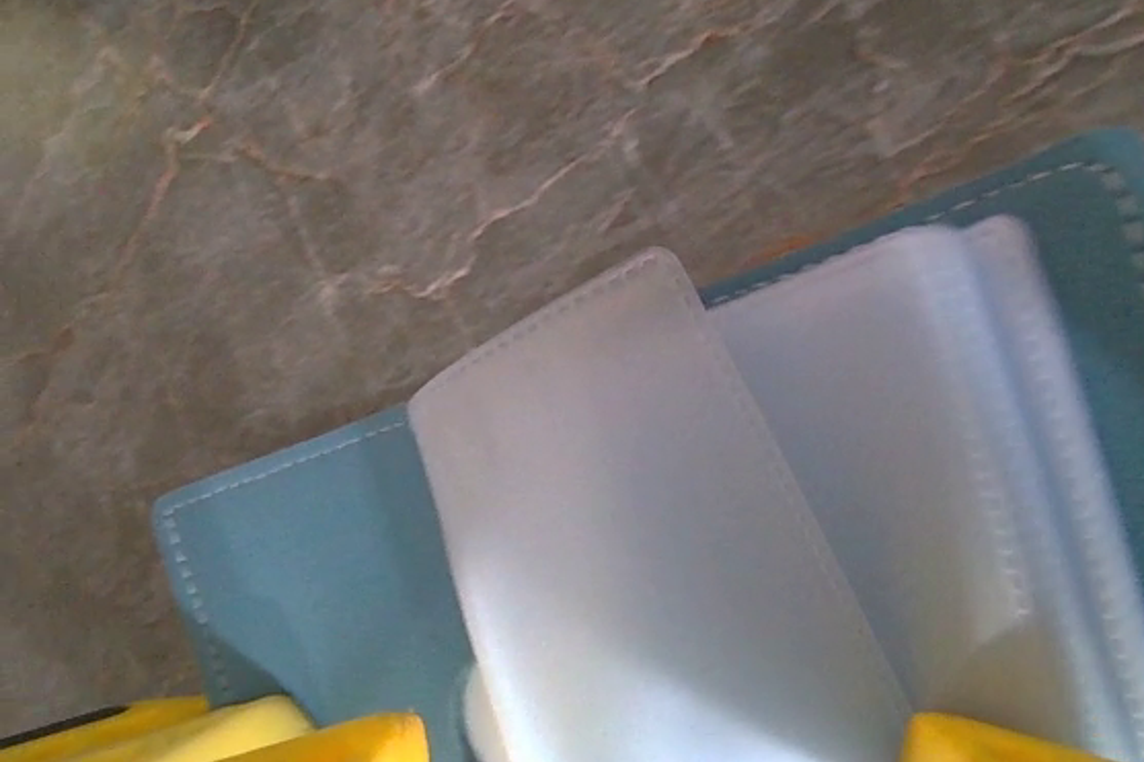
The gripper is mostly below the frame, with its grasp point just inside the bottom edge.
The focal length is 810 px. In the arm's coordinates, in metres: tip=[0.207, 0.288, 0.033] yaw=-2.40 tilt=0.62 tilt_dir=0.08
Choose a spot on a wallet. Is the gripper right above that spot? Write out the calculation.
Wallet: pixel (288, 559)
Spot straight below the gripper: (702, 725)
Error right in the picture ≈ -0.078 m
Error up in the picture ≈ 0.014 m
Picture right, in the arm's axes = (cos(yaw), sin(yaw)) = (cos(-2.40), sin(-2.40)) = (-0.737, -0.675)
Picture up, in the arm's axes = (-sin(yaw), cos(yaw)) = (0.675, -0.737)
Move = error right · picture right + error up · picture up = -0.078 · (-0.737, -0.675) + 0.014 · (0.675, -0.737) = (0.067, 0.042) m
Goal = tip + move = (0.207, 0.288) + (0.067, 0.042) = (0.274, 0.330) m
Distance to move = √(0.067² + 0.042²) = 0.079 m
Lined up (within 0.02 m)? 0.079 ≥ 0.02, so no
